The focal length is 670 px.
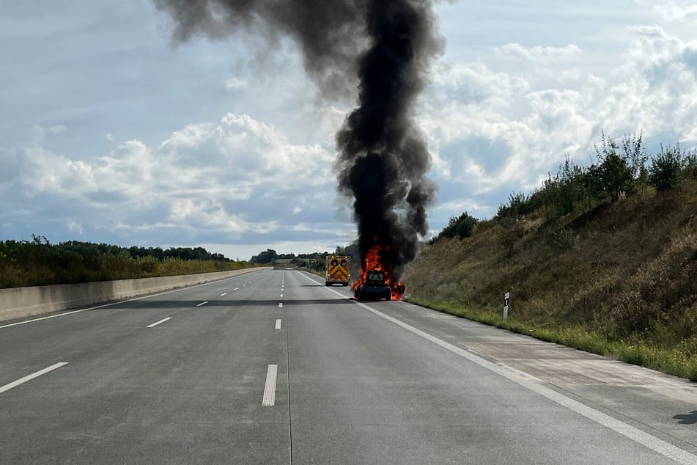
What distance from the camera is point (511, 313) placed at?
22344mm

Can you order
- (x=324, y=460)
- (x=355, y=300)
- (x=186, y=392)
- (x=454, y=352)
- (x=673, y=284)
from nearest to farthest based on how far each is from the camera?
1. (x=324, y=460)
2. (x=186, y=392)
3. (x=454, y=352)
4. (x=673, y=284)
5. (x=355, y=300)

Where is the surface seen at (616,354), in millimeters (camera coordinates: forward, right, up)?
(12250, 4882, -2221)

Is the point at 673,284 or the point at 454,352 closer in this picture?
the point at 454,352

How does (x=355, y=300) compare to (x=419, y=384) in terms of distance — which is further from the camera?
(x=355, y=300)

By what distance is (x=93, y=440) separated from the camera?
592cm

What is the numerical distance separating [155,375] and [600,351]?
8.28 meters

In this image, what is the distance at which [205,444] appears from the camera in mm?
5805

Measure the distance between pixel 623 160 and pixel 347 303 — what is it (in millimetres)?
14135

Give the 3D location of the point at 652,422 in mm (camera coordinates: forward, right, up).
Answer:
(6816, 3080, -1919)

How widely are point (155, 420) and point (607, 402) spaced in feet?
16.7

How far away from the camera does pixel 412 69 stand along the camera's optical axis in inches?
1407

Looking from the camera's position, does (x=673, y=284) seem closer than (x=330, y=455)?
No

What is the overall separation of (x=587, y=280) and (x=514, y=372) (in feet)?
43.3

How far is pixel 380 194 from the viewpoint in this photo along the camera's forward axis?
120 feet

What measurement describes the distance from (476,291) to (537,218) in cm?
1375

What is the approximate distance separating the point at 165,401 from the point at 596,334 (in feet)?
35.8

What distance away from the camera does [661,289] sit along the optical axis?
652 inches

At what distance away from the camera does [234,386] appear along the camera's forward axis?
862 cm

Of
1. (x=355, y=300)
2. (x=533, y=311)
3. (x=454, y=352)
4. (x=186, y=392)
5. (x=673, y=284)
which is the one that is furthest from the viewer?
(x=355, y=300)

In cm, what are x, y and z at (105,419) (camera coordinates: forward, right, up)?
(670, -241, -186)

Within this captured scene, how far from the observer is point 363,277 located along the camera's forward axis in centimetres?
3353

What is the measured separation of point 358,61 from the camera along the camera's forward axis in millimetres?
35781
